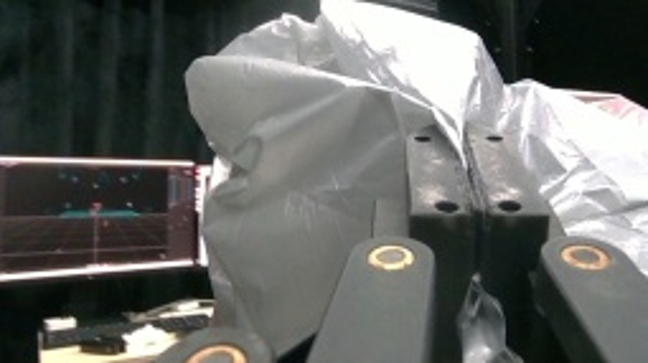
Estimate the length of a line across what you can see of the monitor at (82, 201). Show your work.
Physical size ≈ 34.1 cm
Edge pixels: (82, 158), (82, 275)
Apparent size = 275 − 158 = 117 px
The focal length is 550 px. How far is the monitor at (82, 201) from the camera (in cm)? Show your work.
Depth = focal length × physical size ÷ apparent size = 550 × 34.1 ÷ 117 = 160.3 cm
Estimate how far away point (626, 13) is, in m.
1.403
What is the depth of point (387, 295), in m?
0.065
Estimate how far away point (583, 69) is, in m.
1.515
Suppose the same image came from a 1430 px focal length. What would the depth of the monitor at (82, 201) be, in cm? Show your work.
Depth = focal length × physical size ÷ apparent size = 1430 × 34.1 ÷ 117 = 416.8 cm
